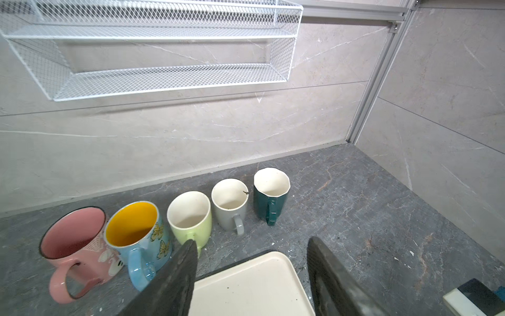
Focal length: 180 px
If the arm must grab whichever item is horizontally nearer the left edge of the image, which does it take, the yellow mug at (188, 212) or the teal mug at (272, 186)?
The yellow mug
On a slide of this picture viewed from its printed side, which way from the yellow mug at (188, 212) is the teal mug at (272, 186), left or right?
Right
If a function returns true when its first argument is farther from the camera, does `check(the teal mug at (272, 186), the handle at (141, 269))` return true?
Yes
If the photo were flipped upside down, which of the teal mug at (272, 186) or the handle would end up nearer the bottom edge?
The teal mug
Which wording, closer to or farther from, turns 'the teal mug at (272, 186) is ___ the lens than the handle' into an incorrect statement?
Closer to
